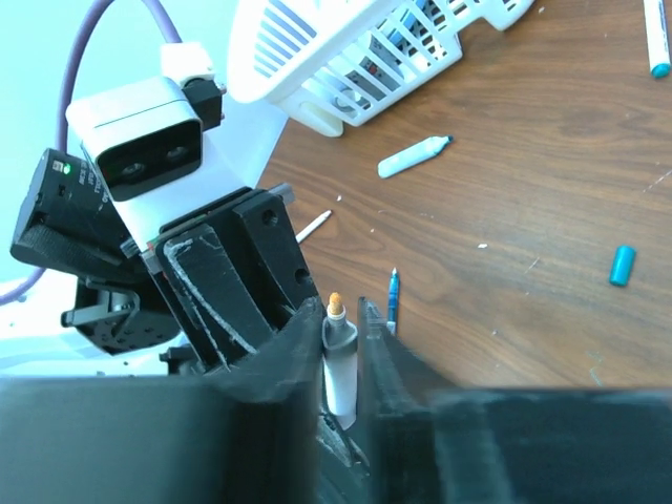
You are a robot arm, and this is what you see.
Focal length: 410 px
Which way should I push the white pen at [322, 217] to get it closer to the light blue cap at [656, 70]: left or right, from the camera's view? right
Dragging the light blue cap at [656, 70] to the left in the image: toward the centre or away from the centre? toward the centre
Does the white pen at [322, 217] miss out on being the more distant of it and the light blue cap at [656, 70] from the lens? no
